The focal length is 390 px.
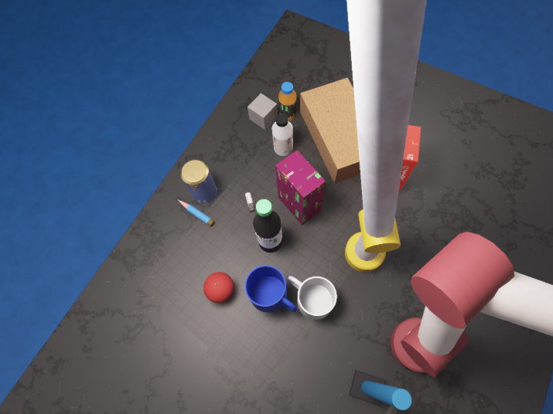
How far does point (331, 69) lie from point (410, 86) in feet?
2.88

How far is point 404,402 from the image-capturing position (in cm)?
56.0

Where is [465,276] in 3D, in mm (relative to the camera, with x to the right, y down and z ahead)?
(228, 83, 462)

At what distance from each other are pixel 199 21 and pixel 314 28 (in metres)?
1.19

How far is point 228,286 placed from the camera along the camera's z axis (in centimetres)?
87.6

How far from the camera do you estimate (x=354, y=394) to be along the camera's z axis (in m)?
0.82

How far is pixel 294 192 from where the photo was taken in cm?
85.3

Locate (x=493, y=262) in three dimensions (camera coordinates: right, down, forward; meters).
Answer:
(0.265, 0.067, 0.467)

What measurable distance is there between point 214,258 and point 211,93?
4.124 ft

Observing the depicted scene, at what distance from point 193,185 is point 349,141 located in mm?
396

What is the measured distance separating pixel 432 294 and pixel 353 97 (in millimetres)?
666

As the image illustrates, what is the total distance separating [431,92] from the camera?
111.7cm

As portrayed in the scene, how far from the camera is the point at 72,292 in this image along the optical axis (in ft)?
5.38

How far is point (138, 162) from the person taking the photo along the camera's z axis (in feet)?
6.09

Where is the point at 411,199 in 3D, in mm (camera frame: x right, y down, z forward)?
(349, -19, 995)

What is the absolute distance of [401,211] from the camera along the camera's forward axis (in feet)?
3.23

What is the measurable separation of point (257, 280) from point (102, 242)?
106.0cm

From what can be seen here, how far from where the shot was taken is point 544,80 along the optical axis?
1936 mm
